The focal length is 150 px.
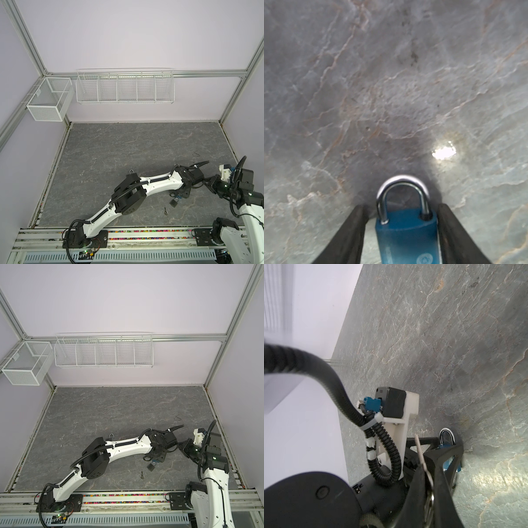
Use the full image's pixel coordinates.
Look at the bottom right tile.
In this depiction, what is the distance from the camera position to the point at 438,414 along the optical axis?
0.837 ft

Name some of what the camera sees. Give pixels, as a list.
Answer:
- padlock (447, 462)
- silver key (420, 451)

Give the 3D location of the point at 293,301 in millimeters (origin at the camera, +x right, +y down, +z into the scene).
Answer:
(-365, -328, 633)

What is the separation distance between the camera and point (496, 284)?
157 millimetres

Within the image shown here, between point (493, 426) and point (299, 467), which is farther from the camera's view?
point (299, 467)

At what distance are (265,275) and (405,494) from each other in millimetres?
714

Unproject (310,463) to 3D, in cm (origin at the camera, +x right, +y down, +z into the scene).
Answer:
(-38.3, 29.5, 81.2)

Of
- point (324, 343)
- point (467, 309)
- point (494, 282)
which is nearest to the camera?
point (494, 282)

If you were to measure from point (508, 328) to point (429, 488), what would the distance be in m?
0.182

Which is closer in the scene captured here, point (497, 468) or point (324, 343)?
point (497, 468)

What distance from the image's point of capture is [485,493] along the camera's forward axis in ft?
0.627

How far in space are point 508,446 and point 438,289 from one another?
24.9 cm

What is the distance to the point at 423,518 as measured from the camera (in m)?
0.059

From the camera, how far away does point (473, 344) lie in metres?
0.189

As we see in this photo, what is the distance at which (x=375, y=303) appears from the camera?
43.2 centimetres

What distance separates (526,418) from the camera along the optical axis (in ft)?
0.461

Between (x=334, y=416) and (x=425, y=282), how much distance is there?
0.810m

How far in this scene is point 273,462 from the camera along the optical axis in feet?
2.527
